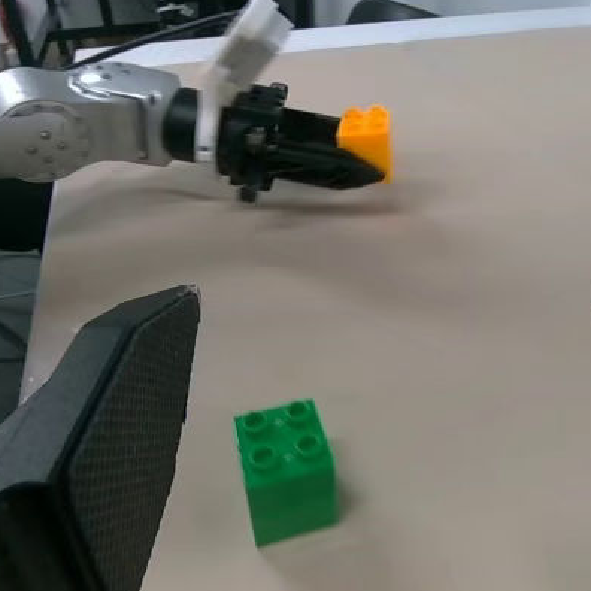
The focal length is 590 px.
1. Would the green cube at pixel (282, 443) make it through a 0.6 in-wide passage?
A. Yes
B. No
B
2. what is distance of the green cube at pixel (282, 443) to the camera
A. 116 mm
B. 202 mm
B
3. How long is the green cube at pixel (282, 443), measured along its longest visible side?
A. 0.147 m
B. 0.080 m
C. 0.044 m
C
